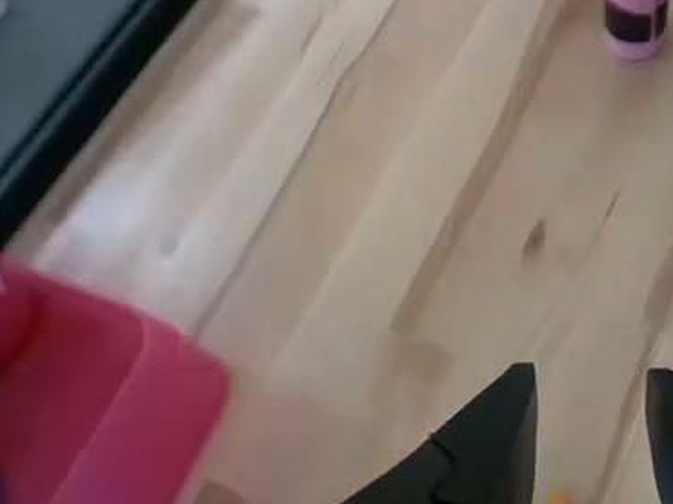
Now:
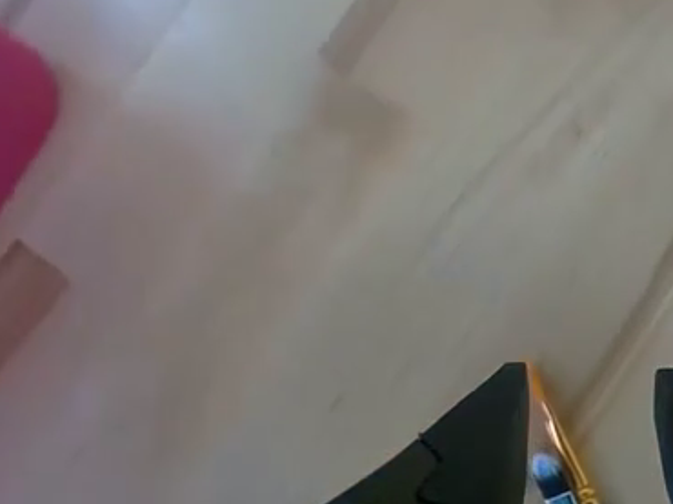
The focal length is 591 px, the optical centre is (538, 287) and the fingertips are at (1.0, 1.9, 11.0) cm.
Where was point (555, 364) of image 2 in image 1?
[571, 489]
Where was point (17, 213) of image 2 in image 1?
[208, 463]
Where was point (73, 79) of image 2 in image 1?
[235, 370]
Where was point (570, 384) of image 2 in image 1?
[583, 499]
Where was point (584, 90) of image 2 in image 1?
[555, 317]
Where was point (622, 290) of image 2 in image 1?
[603, 434]
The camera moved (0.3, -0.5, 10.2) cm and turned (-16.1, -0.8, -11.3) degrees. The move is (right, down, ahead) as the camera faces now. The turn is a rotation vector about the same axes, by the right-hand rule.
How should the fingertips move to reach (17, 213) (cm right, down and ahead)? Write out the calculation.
Match in image 1: (208, 463)
Lens distortion: small
With the camera's turn undone = (208, 463) rotated by (16.1, 0.8, 11.3) degrees = (216, 228)
Shift in x = 216 - 17 = 199 px
Pixels from centre = 216 - 538 = -322 px
Depth = (focal length × move right - pixels from centre × move ahead) / shift = (591 × 0.3 - (-322) × 10.2) / 199 = (177.3 - (-3284.4)) / 199 = 3461.7 / 199 = 17.4 cm
Right of the camera ≈ -15.6 cm
Down from the camera ≈ -2.2 cm
From the fingertips = (right, down, depth) - fingertips = (-15.6, -2.2, 17.4) - (1.0, 1.9, 11.0) = (-16.6, -4.1, 6.4) cm
Is that point where the fingertips would close? no
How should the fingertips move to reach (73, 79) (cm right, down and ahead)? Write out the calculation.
Match in image 1: (235, 370)
Lens distortion: small
With the camera's turn undone = (235, 370) rotated by (16.1, 0.8, 11.3) degrees = (247, 143)
Shift in x = 247 - 73 = 174 px
Pixels from centre = 247 - 538 = -291 px
Depth = (focal length × move right - pixels from centre × move ahead) / shift = (591 × 0.3 - (-291) × 10.2) / 174 = (177.3 - (-2968.2)) / 174 = 3145.5 / 174 = 18.1 cm
Right of the camera ≈ -14.4 cm
Down from the camera ≈ -6.5 cm
From the fingertips = (right, down, depth) - fingertips = (-14.4, -6.5, 18.1) - (1.0, 1.9, 11.0) = (-15.4, -8.4, 7.1) cm
Is that point where the fingertips would close? no
